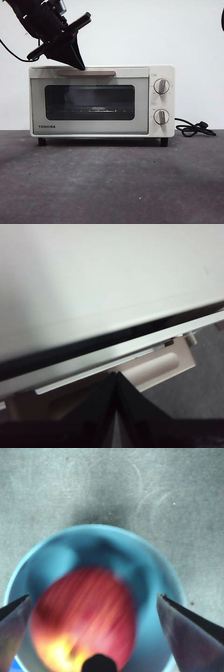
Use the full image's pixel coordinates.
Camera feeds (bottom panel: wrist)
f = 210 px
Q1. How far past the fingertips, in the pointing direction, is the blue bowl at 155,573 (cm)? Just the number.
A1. 3

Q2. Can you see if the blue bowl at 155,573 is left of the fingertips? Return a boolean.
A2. False

